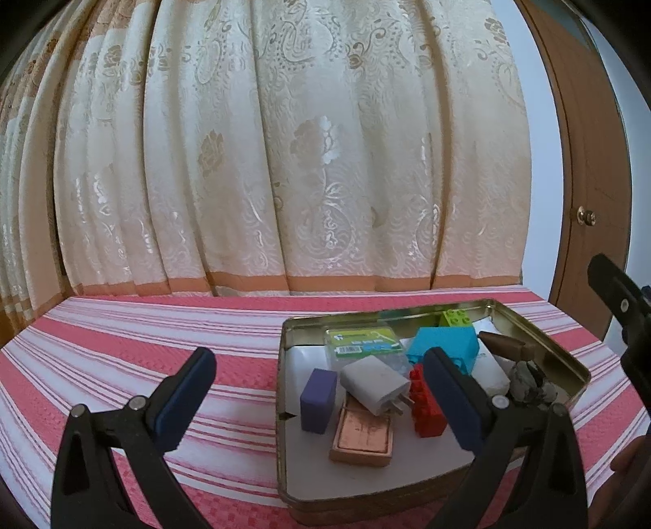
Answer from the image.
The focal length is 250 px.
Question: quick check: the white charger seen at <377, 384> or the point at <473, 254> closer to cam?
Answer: The white charger seen at <377, 384> is closer.

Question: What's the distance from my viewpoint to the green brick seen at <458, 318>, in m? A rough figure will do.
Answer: It's about 0.25 m away.

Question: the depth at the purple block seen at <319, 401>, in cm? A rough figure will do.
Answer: 16 cm from the camera.

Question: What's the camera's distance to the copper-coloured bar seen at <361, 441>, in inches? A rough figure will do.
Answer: Estimated at 6 in.

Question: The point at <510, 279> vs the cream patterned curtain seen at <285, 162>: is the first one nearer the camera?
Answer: No

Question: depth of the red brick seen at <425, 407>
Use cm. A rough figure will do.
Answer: The depth is 15 cm.

